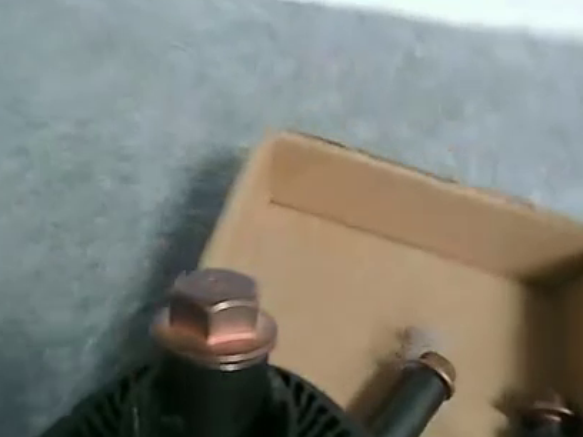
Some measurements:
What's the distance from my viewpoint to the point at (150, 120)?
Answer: 327 millimetres
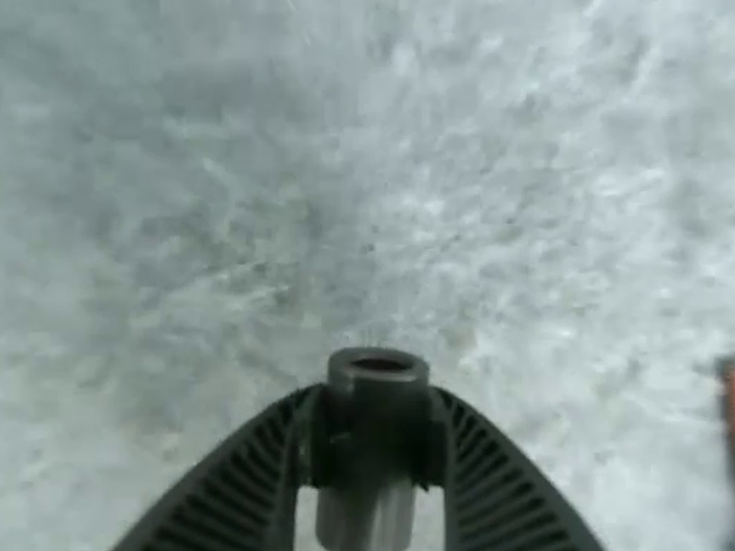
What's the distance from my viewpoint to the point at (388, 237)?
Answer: 195 millimetres
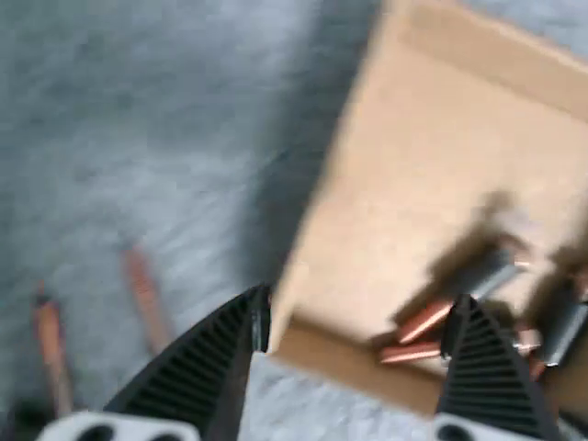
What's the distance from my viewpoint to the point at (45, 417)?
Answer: 222 millimetres
